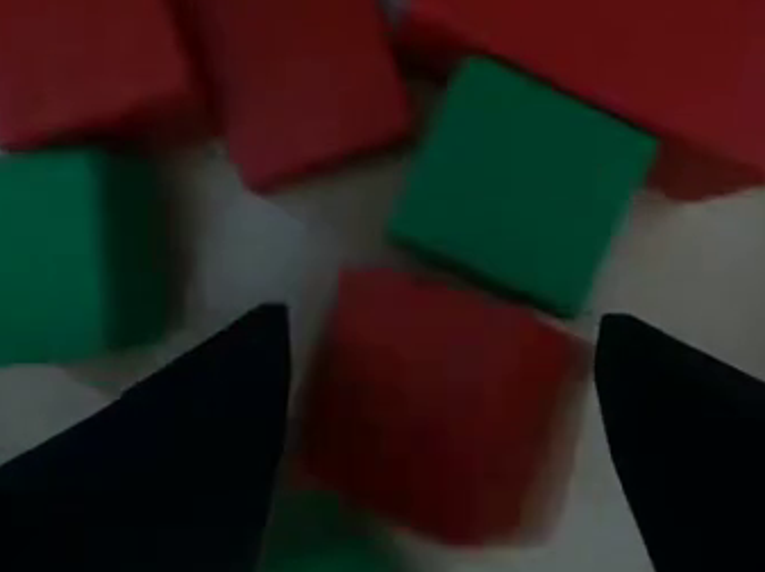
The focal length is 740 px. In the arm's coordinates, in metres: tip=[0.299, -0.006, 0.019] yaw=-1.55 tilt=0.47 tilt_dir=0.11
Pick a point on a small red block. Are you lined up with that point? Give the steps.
Small red block: at (443, 380)
Spot straight below the gripper: (451, 337)
Gap right in the picture ~ -0.002 m
Gap up in the picture ~ -0.006 m
Picture right, in the arm's axes = (cos(yaw), sin(yaw)) = (cos(-1.55), sin(-1.55)) = (0.021, -1.000)
Picture up, in the arm's axes = (-sin(yaw), cos(yaw)) = (1.000, 0.021)
Move = gap right * picture right + gap up * picture up = -0.002 * (0.021, -1.000) + (-0.006) * (1.000, 0.021) = (-0.006, 0.002) m
Target = tip + move = (0.299, -0.006) + (-0.006, 0.002) = (0.293, -0.004) m
Distance to move = sqrt((-0.006)**2 + 0.002**2) = 0.006 m
Lined up (within 0.02 m)? 0.006 < 0.02, so yes
